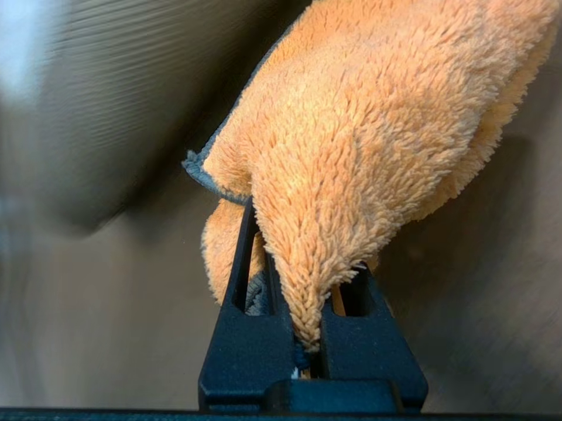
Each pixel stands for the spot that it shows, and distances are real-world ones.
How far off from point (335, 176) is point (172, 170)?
0.23 m

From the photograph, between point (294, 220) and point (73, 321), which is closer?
point (294, 220)

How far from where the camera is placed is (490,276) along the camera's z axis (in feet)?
0.49

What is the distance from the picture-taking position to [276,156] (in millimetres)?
95

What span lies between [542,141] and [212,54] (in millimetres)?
146

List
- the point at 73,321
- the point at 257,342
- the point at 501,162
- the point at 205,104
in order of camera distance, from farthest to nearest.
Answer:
the point at 73,321
the point at 205,104
the point at 501,162
the point at 257,342

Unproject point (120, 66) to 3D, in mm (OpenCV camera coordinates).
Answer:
(-77, -69, 174)

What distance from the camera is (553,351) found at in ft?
0.45

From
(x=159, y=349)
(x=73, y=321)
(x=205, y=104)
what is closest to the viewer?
(x=205, y=104)

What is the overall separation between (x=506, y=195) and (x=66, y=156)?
0.23 m

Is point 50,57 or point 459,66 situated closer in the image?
point 459,66

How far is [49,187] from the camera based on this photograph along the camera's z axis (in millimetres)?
253

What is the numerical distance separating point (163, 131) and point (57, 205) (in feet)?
0.38

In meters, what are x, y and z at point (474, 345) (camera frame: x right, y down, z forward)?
(0.080, 0.056, 0.157)

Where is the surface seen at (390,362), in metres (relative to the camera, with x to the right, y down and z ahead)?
(0.022, 0.030, 0.075)

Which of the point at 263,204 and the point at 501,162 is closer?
the point at 263,204

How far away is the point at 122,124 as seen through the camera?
209 millimetres

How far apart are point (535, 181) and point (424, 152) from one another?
70 millimetres

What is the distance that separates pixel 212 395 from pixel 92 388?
54.6 cm

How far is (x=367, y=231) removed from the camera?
0.292 ft

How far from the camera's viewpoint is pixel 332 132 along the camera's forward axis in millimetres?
90

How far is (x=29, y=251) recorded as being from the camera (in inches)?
25.53

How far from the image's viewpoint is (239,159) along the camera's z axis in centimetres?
11.4
